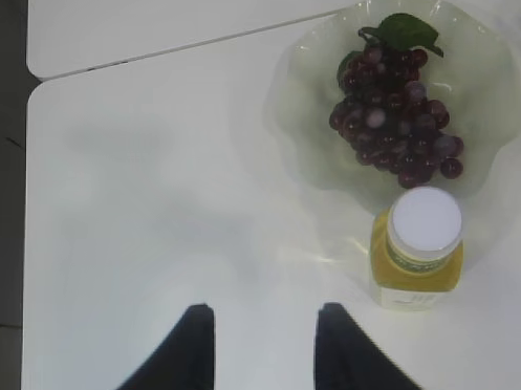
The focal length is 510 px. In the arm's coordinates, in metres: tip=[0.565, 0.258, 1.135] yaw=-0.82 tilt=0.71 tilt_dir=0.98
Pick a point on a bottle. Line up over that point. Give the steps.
Bottle: at (418, 251)
Going straight down, the gripper lands at: (336, 367)
Offset right in the picture: about 0.057 m
Offset up in the picture: about 0.058 m
Picture right, in the arm's axes = (cos(yaw), sin(yaw)) = (cos(-0.82), sin(-0.82)) = (0.682, -0.731)
Picture up, in the arm's axes = (-sin(yaw), cos(yaw)) = (0.731, 0.682)
Move = offset right * picture right + offset up * picture up = 0.057 * (0.682, -0.731) + 0.058 * (0.731, 0.682) = (0.081, -0.002) m
New position = tip + move = (0.565, 0.258) + (0.081, -0.002) = (0.646, 0.256) m
Length of the move = sqrt(0.081^2 + (-0.002)^2) = 0.081 m
Lined up before the move (within 0.02 m)? 0.081 >= 0.02, so no
